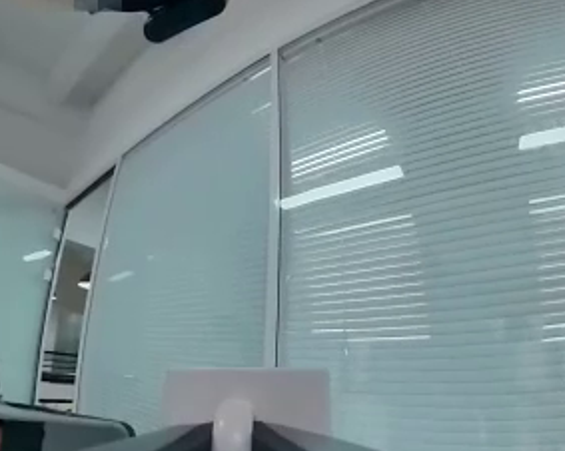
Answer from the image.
(1) Range to point (44, 110)?
[a] 4.5 feet
[b] 24.0 feet
[c] 13.8 feet
[d] 7.9 feet
Solution: [d]
(2) Say which is nearer to the lens: point (140, 318) or point (146, 112).
[a] point (140, 318)
[b] point (146, 112)
Solution: [a]
(3) Please tell me the depth of point (104, 186) as seen from the camera.
[a] 6.5 feet
[b] 11.7 feet
Solution: [a]
(4) When you look at this picture and think about how far things are from the camera, which would you say is nearer, point (202, 326) or point (20, 372)?
[a] point (202, 326)
[b] point (20, 372)
Solution: [a]
